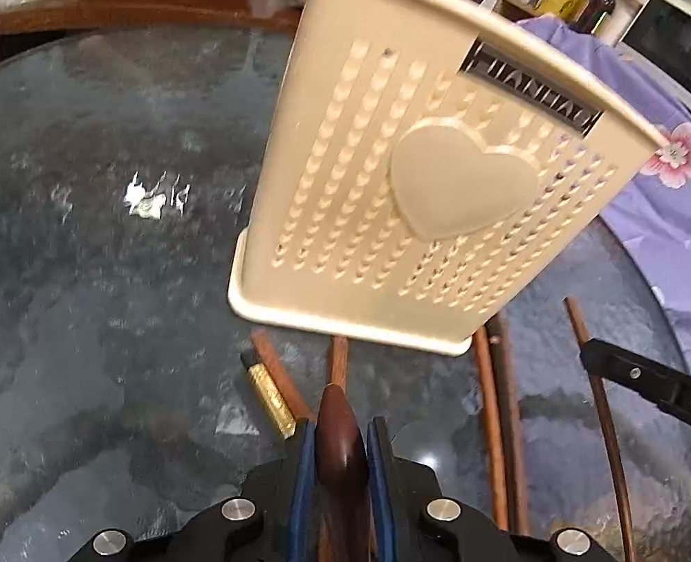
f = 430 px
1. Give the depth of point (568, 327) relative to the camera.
About 29.4 cm.
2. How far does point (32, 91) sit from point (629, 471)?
About 55.1 cm.
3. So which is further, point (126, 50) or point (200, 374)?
Point (126, 50).
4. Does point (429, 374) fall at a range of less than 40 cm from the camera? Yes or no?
Yes.
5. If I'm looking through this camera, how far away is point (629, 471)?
About 21.9 cm.
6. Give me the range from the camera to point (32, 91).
About 26.6 cm.
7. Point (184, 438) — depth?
About 15.0 cm.
